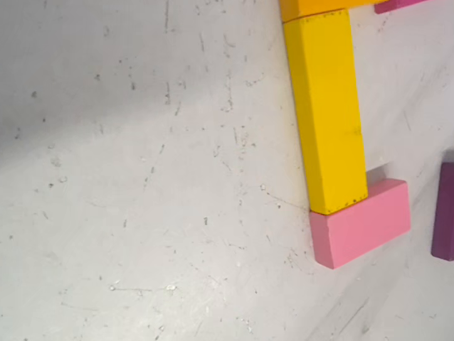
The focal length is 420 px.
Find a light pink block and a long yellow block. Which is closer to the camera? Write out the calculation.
Light pink block: at (350, 232), depth ≈ 22.8 cm
Long yellow block: at (316, 36), depth ≈ 19.7 cm
Comparison: 19.7 < 22.8
Answer: long yellow block
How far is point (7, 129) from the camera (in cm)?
15.8
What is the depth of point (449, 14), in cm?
25.8
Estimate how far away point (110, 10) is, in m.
0.168
